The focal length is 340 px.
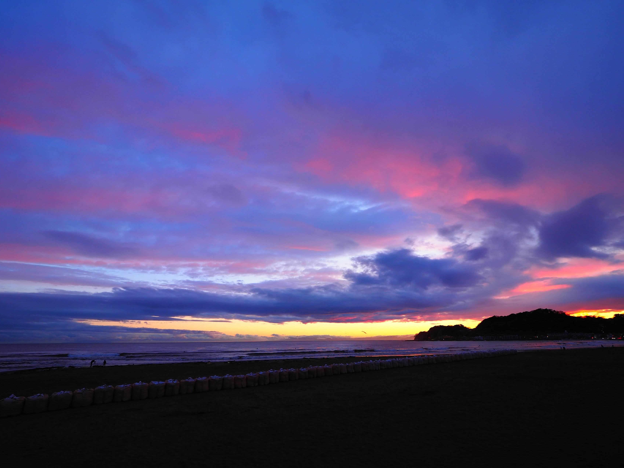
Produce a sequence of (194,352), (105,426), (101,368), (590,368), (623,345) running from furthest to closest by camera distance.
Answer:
(194,352) → (623,345) → (101,368) → (590,368) → (105,426)

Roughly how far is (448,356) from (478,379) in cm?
1326

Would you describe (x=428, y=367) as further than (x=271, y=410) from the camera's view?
Yes

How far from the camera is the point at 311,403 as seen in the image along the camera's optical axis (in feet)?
41.0

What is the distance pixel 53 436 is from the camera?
8.90 meters

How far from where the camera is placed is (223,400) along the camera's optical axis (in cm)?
1346

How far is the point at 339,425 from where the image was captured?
9391 mm

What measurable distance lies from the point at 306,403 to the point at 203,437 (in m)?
5.01

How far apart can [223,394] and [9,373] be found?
27751 mm

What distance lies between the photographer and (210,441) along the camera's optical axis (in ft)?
26.7

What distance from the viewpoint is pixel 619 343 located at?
70.9 metres

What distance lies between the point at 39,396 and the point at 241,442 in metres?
8.92

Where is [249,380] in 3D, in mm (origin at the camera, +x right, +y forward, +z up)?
(-3115, 17084, -7420)

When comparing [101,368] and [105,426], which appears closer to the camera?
[105,426]

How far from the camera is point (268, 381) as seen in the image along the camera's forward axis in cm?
1797

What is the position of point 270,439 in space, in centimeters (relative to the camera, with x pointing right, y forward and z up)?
(-101, 825, -500)

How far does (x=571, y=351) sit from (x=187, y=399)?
4722 centimetres

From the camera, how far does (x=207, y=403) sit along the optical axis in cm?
1290

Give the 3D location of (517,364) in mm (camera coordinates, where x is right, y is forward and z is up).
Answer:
(16146, 26717, -10344)

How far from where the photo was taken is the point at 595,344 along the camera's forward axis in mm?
71337

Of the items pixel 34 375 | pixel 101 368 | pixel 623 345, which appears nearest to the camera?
pixel 34 375

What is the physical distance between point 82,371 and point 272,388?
22.4 metres

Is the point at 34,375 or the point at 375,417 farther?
the point at 34,375
